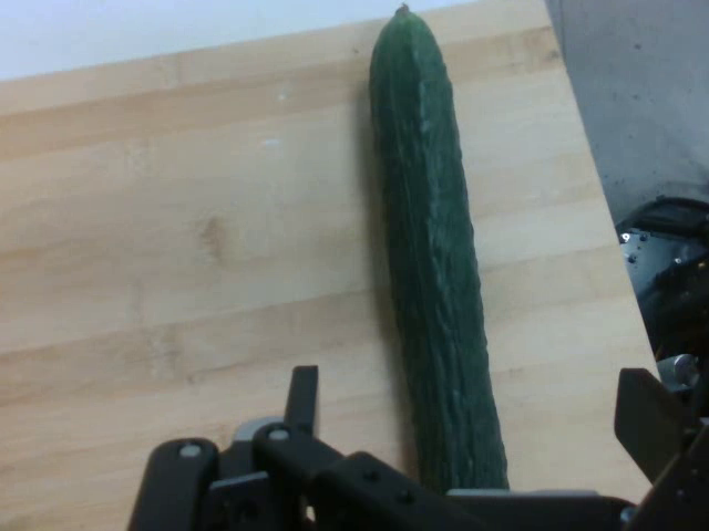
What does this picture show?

A long dark green cucumber lies on a light wooden surface, with your black gripper at the bottom of the view.

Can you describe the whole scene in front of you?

Your black gripper reaches in from the bottom of the view, over a pale wooden surface with visible grain. A single long, dark green cucumber rests on the wood, its lower end passing behind the gripper. Beyond the wood there is a white area at the top left, and a grey surface with some shiny black equipment on the right.

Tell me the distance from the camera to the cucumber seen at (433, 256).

28.1 centimetres

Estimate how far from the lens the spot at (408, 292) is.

28.5 centimetres

